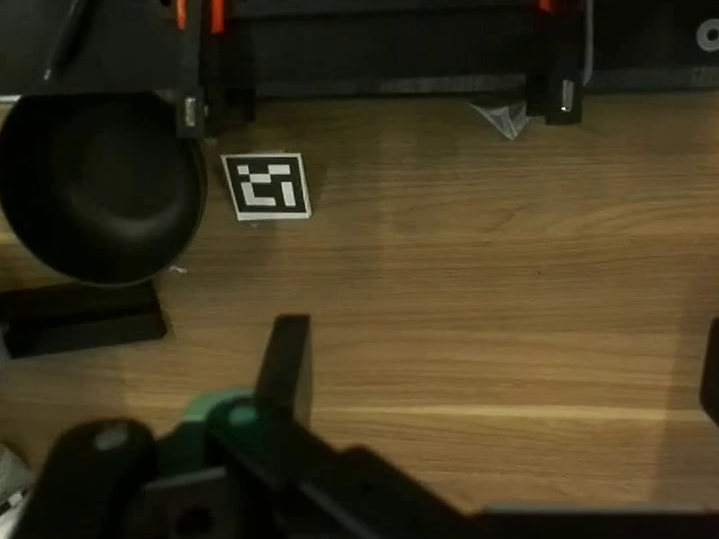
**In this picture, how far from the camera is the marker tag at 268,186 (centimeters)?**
62.1 centimeters

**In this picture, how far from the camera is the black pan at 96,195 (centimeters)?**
65.1 centimeters

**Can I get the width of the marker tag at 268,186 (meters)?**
0.069 meters

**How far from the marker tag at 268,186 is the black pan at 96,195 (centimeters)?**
15.9 centimeters

